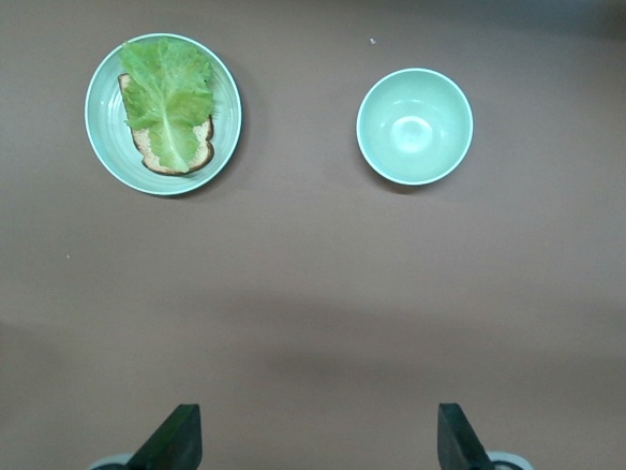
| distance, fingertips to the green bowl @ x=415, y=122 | 43.7 centimeters |
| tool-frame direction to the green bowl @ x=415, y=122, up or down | up |
